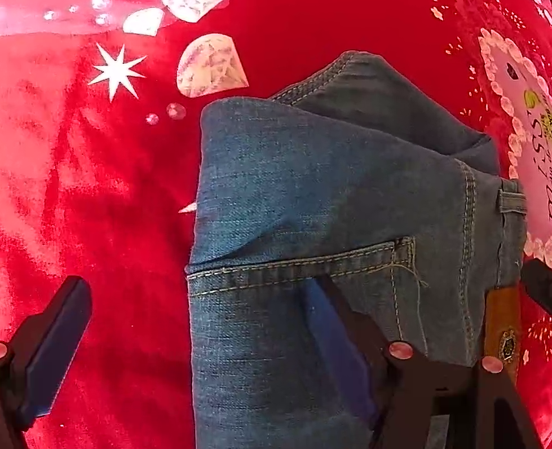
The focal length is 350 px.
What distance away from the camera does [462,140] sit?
0.184 meters

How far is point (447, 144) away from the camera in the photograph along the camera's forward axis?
17.8 cm

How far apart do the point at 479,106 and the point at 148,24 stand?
24.2cm

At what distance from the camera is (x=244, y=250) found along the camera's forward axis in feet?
0.379

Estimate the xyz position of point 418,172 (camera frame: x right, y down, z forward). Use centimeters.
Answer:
(6.0, -1.9, 13.5)

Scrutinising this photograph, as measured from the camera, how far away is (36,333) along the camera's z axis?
0.231ft

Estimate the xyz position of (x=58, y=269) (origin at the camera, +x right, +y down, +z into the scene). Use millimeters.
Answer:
(-87, 20, 120)

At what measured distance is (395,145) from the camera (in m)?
0.131

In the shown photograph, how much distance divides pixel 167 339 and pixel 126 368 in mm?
22

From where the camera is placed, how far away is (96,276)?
12.6cm

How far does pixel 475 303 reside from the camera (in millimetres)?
157

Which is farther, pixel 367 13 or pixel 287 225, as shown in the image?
pixel 367 13

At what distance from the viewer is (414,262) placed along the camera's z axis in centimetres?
13.7

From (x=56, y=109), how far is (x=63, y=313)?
0.318ft

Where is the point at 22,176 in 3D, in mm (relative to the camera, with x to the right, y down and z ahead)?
(-107, -19, 118)

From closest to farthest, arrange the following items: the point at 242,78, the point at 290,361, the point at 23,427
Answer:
the point at 23,427 < the point at 290,361 < the point at 242,78

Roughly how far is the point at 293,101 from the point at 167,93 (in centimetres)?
5.9

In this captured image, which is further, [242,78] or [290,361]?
[242,78]

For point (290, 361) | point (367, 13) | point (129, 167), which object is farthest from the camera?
point (367, 13)

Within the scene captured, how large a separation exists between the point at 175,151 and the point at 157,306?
66 mm

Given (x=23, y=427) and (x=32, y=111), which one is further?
(x=32, y=111)

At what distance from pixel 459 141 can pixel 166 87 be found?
0.167 meters

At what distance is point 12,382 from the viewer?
0.182ft
